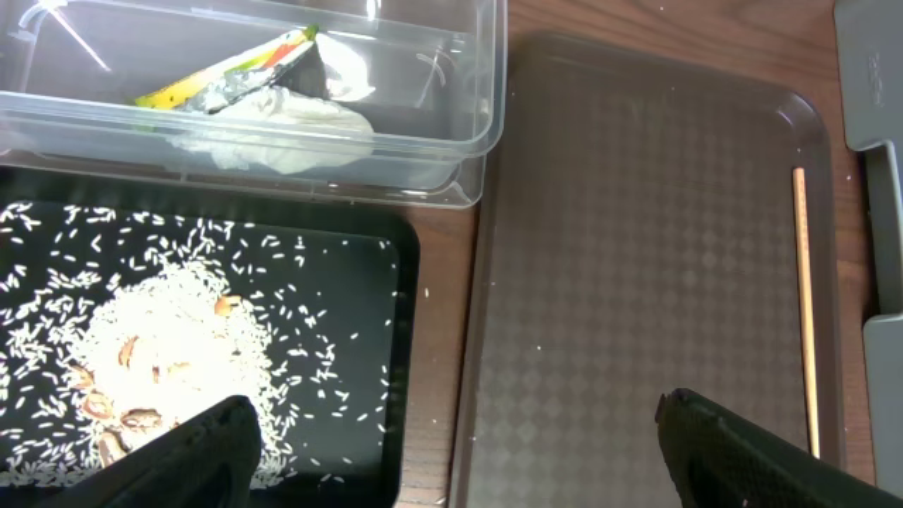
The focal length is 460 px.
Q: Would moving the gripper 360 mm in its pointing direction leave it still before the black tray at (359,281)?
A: No.
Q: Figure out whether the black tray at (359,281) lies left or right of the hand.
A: left
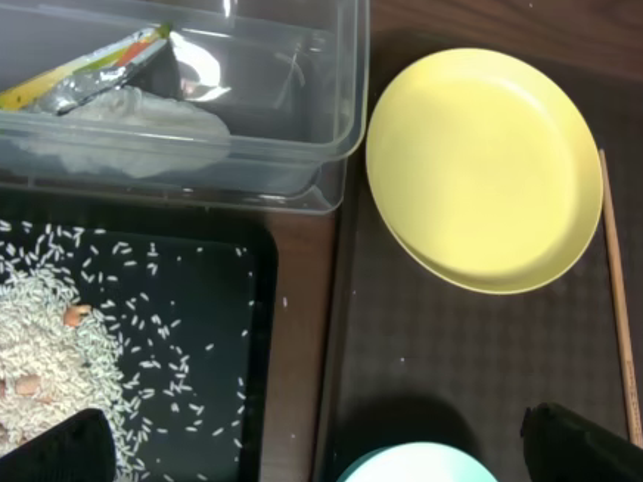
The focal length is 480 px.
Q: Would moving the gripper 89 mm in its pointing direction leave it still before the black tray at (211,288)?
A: Yes.
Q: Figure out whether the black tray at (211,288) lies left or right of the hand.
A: left
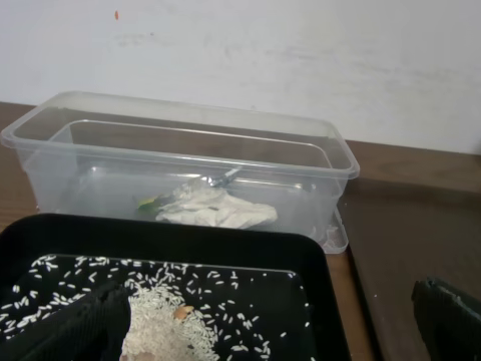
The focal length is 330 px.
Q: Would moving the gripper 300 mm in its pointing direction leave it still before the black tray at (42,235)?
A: No.
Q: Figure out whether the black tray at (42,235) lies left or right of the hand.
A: left
